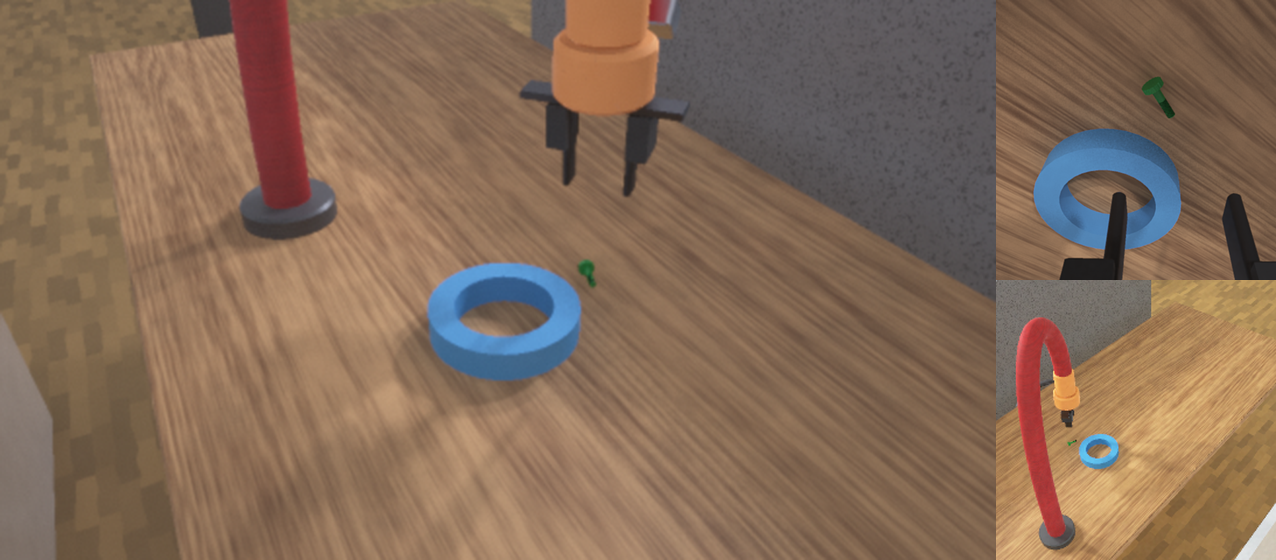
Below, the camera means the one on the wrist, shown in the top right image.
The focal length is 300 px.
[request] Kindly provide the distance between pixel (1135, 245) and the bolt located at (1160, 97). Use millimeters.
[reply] ~141 mm
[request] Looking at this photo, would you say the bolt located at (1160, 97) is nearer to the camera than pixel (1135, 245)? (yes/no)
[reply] Yes
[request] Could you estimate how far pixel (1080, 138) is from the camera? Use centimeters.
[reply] ~21.5 cm
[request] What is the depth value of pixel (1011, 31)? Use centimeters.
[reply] ~18.2 cm
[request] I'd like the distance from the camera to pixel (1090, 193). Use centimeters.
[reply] ~26.1 cm
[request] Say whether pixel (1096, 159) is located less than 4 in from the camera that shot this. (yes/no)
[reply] No
